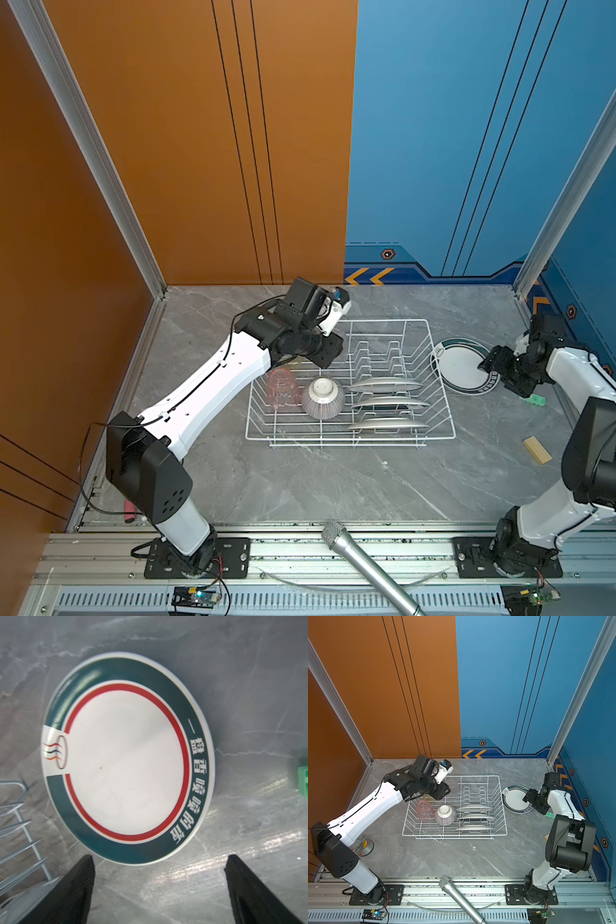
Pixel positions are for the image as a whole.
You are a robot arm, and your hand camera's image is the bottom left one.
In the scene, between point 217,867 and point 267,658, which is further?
point 217,867

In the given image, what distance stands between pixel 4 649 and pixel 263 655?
0.978 feet

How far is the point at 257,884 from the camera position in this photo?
70mm

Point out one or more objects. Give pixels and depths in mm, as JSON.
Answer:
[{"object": "dark-rimmed plate", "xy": [128, 760], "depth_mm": 171}]

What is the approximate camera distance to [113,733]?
17.1cm

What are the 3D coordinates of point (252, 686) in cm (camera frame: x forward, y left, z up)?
(12.9, -7.7, 6.1)

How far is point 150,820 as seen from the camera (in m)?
0.168

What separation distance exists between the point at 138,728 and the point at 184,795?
0.071 metres

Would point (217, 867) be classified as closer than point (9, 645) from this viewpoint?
Yes

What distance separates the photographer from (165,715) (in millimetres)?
145

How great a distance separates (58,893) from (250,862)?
15.2 centimetres

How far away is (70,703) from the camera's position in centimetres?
17.4

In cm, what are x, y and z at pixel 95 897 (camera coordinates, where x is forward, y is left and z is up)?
(23.5, 7.5, -15.5)

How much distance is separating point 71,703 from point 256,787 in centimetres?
18.7

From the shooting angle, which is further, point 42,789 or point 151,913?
point 42,789

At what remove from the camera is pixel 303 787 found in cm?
11.7

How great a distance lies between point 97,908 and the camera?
0.238 meters

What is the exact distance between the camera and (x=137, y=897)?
20.8 centimetres
